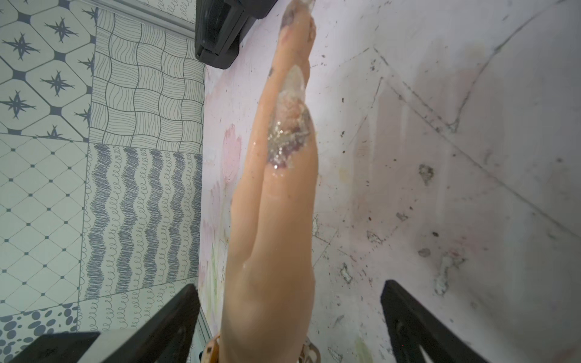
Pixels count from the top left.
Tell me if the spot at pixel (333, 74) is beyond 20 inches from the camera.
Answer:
no
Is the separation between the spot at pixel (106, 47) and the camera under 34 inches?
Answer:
yes
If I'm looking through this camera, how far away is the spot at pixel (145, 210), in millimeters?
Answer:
553 millimeters
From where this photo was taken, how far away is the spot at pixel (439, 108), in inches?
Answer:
4.2 inches
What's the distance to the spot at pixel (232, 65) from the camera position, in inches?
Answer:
15.5 inches
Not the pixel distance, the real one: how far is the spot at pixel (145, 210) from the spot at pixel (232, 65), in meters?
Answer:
0.431 meters
